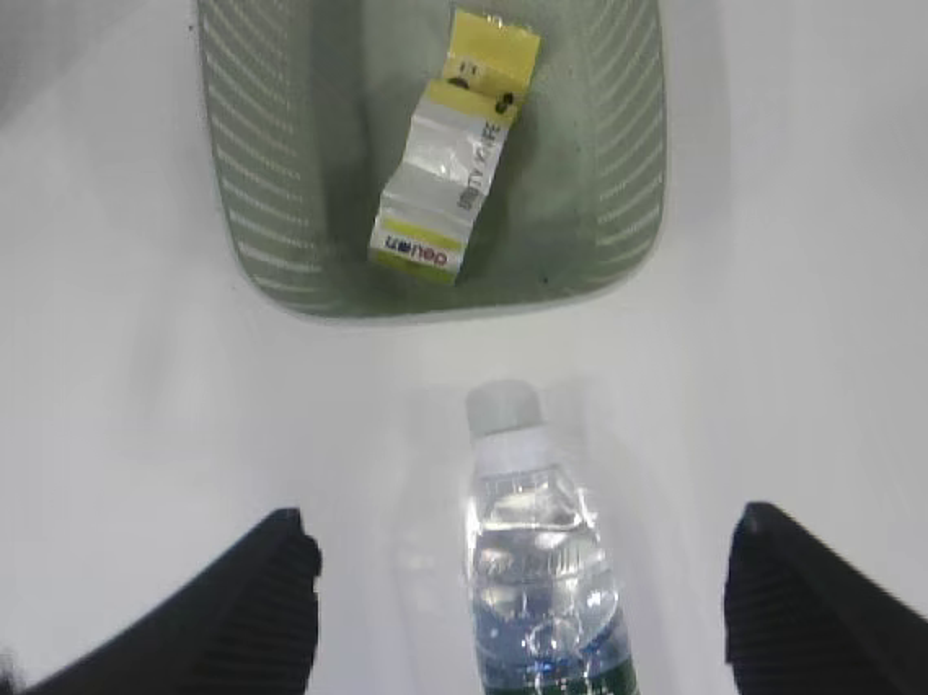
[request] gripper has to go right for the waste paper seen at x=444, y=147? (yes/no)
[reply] no
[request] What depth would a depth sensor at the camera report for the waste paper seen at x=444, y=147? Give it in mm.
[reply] 333
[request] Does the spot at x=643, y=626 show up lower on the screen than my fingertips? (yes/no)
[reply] yes
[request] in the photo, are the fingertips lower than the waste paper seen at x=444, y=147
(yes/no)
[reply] yes
